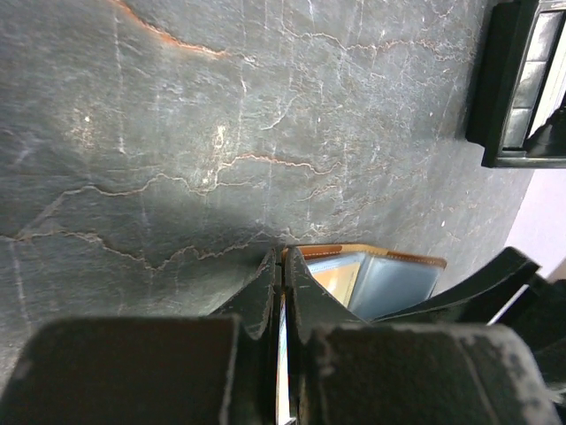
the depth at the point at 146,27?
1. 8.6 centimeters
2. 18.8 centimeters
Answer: 1
